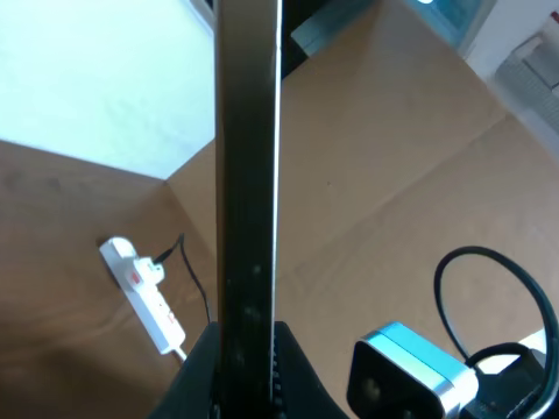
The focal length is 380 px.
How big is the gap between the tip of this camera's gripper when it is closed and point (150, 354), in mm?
536

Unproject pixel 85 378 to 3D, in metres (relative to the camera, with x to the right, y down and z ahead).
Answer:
(-0.231, 0.202, 0.430)

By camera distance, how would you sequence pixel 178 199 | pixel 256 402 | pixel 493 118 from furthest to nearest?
1. pixel 178 199
2. pixel 493 118
3. pixel 256 402

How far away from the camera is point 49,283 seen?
18.52 inches

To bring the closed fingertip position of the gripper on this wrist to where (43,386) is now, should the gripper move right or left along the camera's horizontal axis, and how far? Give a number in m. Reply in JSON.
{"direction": "left", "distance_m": 0.240}

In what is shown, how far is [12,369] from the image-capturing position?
0.357 meters

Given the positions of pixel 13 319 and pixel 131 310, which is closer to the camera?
pixel 13 319

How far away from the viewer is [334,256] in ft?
3.199

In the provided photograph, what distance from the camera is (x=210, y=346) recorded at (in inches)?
3.05

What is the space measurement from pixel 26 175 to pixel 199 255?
18.89 inches

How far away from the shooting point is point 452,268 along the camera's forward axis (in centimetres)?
89.9

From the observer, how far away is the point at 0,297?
1.297 ft

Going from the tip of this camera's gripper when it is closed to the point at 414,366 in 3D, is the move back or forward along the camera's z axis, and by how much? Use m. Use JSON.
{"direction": "forward", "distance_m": 0.050}

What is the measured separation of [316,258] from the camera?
98.6 centimetres

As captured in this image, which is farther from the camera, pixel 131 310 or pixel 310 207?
pixel 310 207

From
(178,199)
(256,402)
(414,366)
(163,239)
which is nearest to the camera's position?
(256,402)

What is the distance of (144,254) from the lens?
72.9 cm

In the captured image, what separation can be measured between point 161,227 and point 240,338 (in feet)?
2.808

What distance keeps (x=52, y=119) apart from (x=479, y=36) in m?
2.630

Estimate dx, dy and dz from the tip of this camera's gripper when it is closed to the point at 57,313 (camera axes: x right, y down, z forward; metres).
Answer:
(-0.270, 0.097, 0.357)

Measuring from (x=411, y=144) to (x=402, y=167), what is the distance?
0.187ft

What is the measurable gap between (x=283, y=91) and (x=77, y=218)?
0.630 m

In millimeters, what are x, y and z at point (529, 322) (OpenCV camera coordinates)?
(538, 246, 860)

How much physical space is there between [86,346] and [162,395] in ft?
0.451

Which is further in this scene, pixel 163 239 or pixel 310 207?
pixel 310 207

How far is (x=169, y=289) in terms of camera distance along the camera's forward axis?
0.734 meters

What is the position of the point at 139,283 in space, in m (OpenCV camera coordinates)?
(-0.218, 0.114, 0.568)
